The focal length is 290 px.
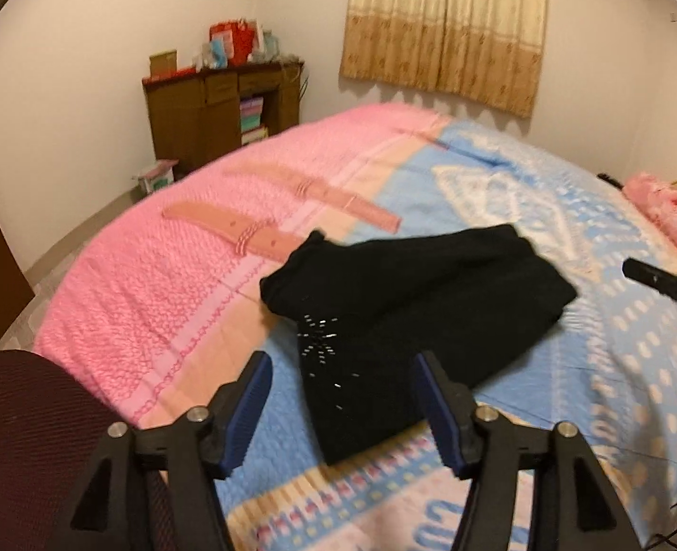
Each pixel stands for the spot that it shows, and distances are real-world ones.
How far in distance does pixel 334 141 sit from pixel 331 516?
0.548m

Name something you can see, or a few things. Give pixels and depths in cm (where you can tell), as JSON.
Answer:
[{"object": "dark red chair seat", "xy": [26, 432]}, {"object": "pink pillow", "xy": [670, 213]}, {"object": "brown cabinet", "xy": [217, 108], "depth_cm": 137.7}, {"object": "black pants", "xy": [411, 303], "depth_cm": 23.3}, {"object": "curtain", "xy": [445, 32]}]

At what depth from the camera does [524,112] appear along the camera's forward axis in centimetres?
154.5

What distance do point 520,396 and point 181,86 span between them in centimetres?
188.0

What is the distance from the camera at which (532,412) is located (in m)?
0.181

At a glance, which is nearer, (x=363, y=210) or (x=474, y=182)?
(x=363, y=210)

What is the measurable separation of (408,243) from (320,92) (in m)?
2.386

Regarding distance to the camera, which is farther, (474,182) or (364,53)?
(364,53)

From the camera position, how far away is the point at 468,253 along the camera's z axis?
0.878ft

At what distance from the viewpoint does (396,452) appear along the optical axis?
6.66 inches

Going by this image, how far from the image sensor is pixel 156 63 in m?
1.206

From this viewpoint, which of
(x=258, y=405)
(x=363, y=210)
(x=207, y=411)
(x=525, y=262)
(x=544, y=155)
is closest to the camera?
(x=207, y=411)

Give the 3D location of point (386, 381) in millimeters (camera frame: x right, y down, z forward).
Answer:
(31, 69, 181)

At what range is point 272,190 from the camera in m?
0.357

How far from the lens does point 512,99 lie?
1.528 meters

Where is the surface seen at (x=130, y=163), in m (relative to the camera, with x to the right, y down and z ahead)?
(-1.369, -0.744, 1.456)

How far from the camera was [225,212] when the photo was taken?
0.319 m

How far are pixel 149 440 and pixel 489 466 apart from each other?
90 millimetres
